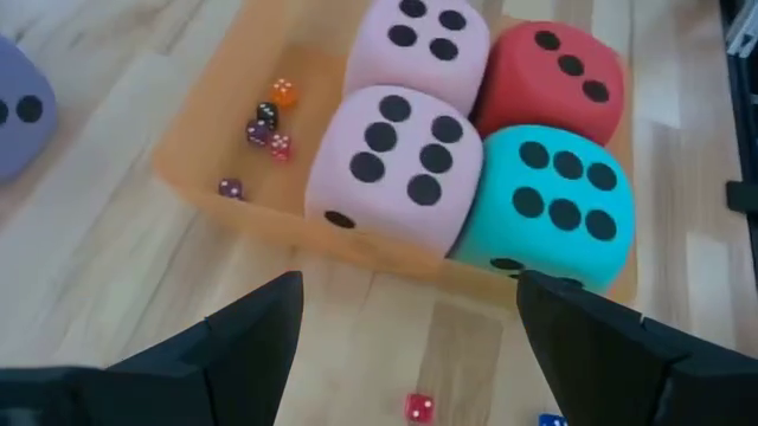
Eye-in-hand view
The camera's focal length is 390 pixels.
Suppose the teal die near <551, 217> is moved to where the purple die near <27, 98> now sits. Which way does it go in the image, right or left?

left

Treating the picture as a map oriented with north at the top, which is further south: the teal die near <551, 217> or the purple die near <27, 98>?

the teal die

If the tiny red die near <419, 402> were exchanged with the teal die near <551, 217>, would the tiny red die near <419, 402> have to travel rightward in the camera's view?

yes

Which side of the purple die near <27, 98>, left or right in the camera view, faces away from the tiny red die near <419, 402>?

left

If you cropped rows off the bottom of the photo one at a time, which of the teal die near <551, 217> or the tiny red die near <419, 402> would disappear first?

the tiny red die

